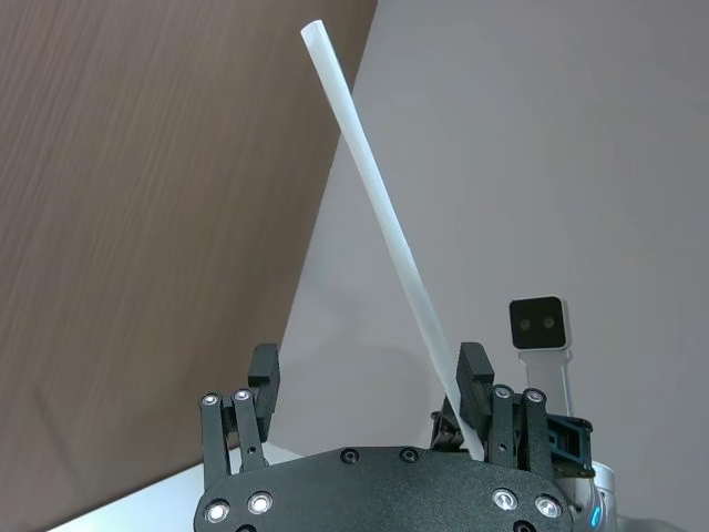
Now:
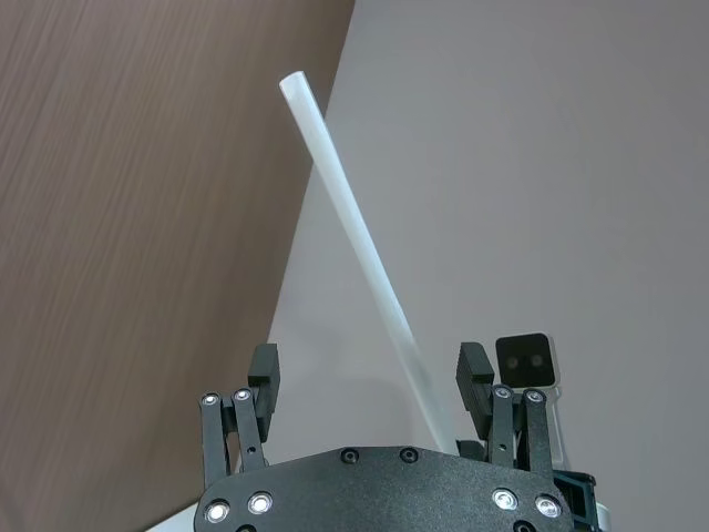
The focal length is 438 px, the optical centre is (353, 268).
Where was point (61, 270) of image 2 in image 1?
[98, 224]
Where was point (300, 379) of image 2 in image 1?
[321, 344]
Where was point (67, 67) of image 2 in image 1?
[105, 26]
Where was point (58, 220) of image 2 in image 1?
[96, 175]
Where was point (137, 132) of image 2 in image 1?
[170, 93]
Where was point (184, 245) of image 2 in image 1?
[212, 207]
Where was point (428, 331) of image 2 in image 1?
[447, 302]
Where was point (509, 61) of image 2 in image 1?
[544, 29]
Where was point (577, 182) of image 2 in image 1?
[608, 156]
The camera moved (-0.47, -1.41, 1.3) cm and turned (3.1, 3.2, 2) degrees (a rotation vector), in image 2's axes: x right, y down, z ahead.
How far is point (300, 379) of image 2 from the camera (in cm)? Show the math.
In image 1: (321, 344)
Lens distortion: small
Corrected for the turn = (321, 344) rotated by (-3.1, -3.2, -2) degrees = (299, 371)
Shift in y = 371 − 379 = -8 px, too small to triangulate
Estimated depth ≈ 84.9 cm
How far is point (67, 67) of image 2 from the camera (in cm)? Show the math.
In image 1: (105, 26)
Lens distortion: small
Corrected for the turn = (105, 26) rotated by (-3.1, -3.2, -2) degrees = (71, 58)
Shift in y = 58 − 67 = -9 px, too small to triangulate
Estimated depth ≈ 36.8 cm
